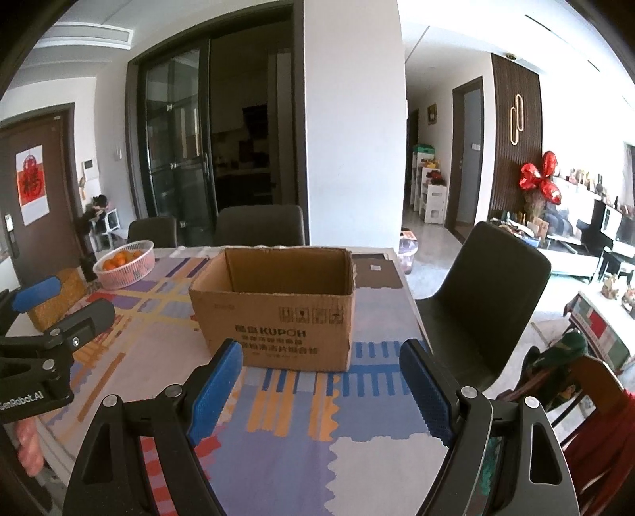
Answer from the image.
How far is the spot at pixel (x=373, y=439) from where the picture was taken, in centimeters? Approximately 26.1 cm.
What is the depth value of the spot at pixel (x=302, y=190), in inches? Maybe 57.0 in.
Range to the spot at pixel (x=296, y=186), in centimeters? The camera is 154.8 cm from the spot at pixel (x=296, y=186).
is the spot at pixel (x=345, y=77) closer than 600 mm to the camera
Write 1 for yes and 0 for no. 0
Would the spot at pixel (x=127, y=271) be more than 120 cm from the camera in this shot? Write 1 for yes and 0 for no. 0
